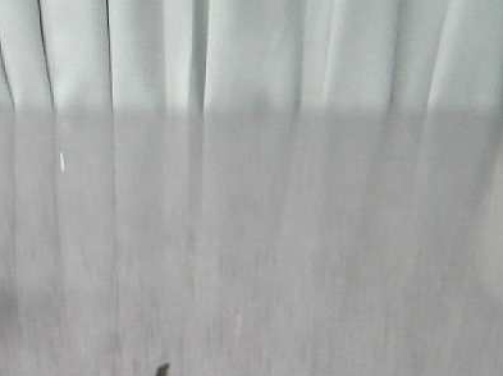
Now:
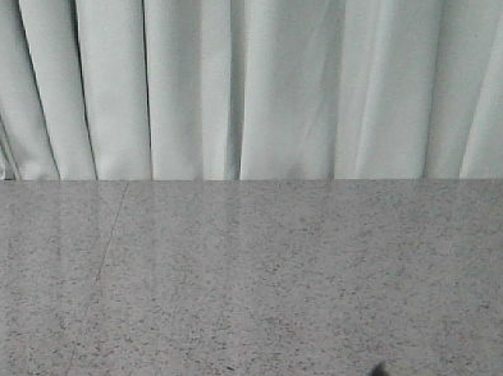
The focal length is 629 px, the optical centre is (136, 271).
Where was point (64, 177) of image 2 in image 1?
[18, 99]
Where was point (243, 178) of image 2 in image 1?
[208, 101]
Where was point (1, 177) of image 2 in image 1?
out of view
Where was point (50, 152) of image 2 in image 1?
[4, 73]
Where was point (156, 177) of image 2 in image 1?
[116, 99]
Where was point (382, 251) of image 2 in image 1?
[351, 152]
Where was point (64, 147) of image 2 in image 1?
[20, 70]
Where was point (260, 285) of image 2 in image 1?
[224, 177]
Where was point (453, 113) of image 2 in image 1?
[420, 33]
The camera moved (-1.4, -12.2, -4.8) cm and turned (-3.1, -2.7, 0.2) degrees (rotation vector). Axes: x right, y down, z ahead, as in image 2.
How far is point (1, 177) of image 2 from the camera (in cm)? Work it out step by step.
Match in image 1: out of view, so can't triangulate
Depth ≈ 80.9 cm
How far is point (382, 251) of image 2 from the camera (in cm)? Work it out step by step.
Match in image 1: (351, 152)
Lens distortion: small
With the camera's turn undone = (351, 152) rotated by (3.1, 2.7, -0.2) degrees = (387, 113)
Parallax in y = 113 − 251 = -138 px
Pixels from centre = 113 − 271 = -158 px
Depth = (focal length × move down − pixels from centre × move ahead) ÷ parallax = (629 × (-12.2) − (-158) × (-4.8)) ÷ (-138) = (-7673.8 − 758.4) ÷ (-138) = -8432.2 ÷ (-138) = 61.1 cm
